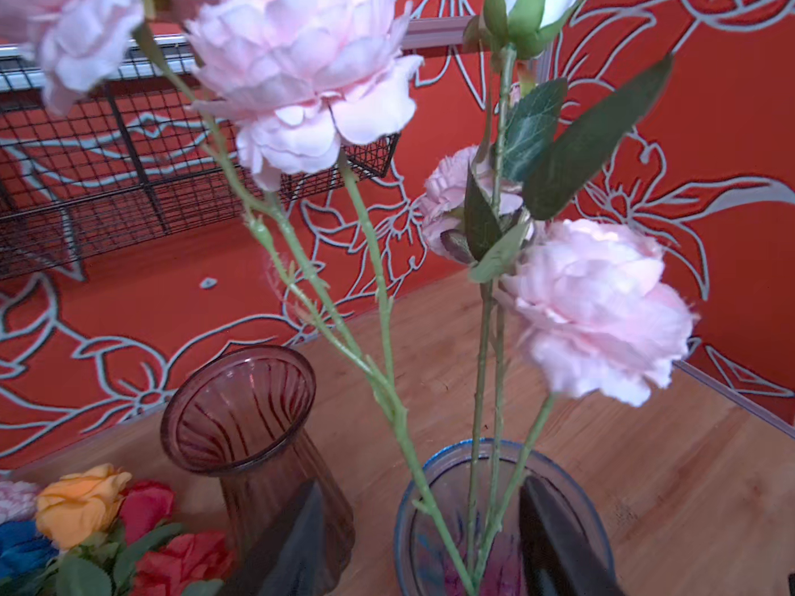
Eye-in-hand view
### An arrow in the image starts at the red rose at (x=149, y=496) and ends at the pink bloom at (x=308, y=70). Ignoring vertical movement, which way does it point, right or left?
Right.

### Would pushing the red rose at (x=149, y=496) to the left, as seen from the camera, move it toward the pink bloom at (x=308, y=70)?
No.

### Towing the pink bloom at (x=308, y=70) and the red rose at (x=149, y=496) away from the lens together, is the red rose at (x=149, y=496) the trailing one?
No.

